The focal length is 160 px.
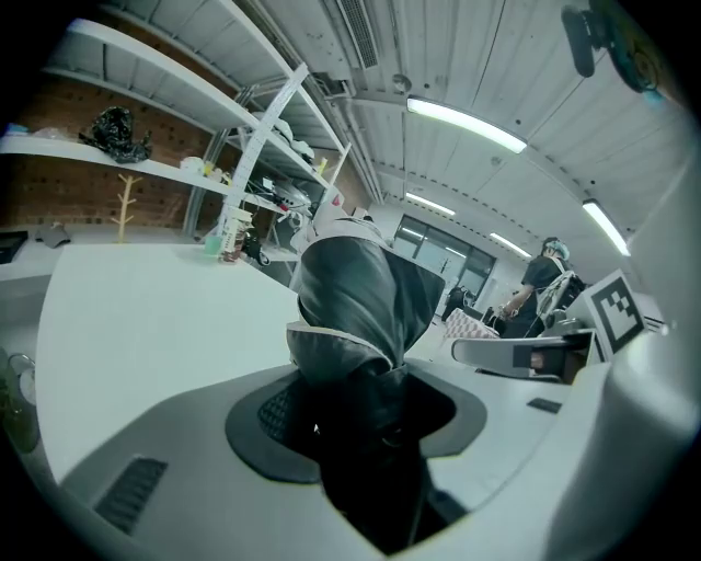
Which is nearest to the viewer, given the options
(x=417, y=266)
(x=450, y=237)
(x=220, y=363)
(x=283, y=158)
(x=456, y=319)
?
(x=417, y=266)

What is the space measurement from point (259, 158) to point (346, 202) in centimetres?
251.8

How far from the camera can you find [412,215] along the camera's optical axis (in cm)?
488.8

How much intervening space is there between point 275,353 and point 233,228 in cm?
40.2

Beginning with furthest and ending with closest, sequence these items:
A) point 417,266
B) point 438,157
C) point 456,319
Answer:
point 438,157, point 456,319, point 417,266

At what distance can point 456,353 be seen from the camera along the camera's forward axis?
0.470ft

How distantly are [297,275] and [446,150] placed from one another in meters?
2.80

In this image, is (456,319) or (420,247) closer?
(456,319)

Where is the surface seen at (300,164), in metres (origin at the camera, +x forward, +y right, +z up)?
(1.128, -0.413, 0.900)

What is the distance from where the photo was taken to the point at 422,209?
4781 mm

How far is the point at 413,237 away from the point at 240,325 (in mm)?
5374

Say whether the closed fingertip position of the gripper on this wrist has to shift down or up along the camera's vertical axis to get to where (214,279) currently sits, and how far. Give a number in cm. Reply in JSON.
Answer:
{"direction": "up", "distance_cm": 4.9}

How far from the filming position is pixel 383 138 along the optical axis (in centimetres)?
233.5

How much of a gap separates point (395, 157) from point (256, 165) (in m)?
2.63

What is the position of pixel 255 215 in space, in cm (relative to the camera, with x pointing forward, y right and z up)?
(162.7, -108.3, 70.5)

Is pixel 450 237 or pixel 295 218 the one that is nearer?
pixel 295 218

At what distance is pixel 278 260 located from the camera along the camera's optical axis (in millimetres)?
1459

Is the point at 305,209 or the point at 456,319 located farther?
the point at 456,319

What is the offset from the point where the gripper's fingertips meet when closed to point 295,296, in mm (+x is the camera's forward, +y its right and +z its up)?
(392, -189, -4)

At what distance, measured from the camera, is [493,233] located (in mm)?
3146

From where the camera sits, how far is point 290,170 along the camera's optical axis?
1.45 metres

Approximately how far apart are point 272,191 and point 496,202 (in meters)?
3.68

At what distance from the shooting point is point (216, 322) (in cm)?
25.4

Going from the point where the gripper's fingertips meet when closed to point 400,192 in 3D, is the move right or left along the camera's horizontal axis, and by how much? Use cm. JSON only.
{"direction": "right", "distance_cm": 136.1}

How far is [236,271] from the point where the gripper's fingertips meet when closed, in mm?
535

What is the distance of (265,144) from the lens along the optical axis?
88.7cm

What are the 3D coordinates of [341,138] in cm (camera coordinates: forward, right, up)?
(219.2, -18.7, 225.4)
